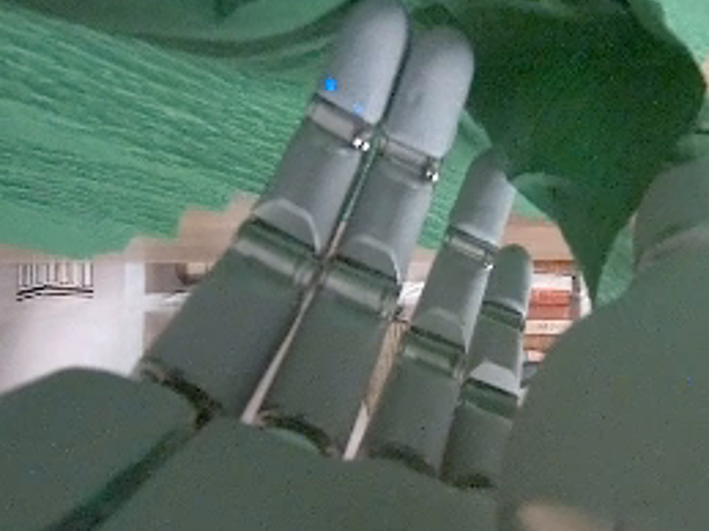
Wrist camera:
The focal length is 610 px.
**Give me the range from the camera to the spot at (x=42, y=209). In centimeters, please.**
38.1 centimeters

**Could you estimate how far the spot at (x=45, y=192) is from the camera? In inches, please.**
14.8 inches

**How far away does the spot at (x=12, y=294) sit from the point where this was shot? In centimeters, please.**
66.8 centimeters

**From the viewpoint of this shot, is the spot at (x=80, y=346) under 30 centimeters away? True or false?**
false

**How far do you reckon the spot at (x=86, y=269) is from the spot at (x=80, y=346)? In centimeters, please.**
7.2 centimeters

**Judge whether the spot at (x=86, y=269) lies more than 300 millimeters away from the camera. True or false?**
true

